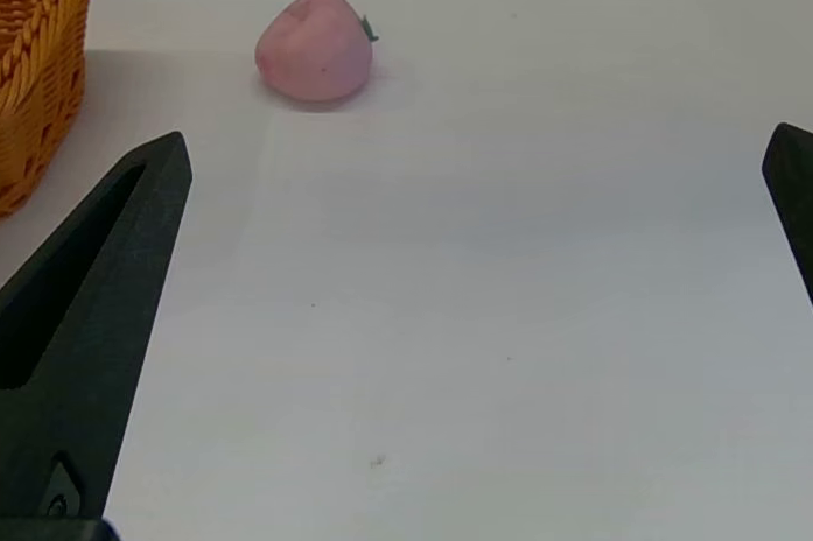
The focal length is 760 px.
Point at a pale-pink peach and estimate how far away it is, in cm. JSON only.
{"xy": [314, 49], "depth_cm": 40.6}
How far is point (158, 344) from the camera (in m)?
0.300
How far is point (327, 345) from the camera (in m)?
0.299
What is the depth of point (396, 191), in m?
0.365
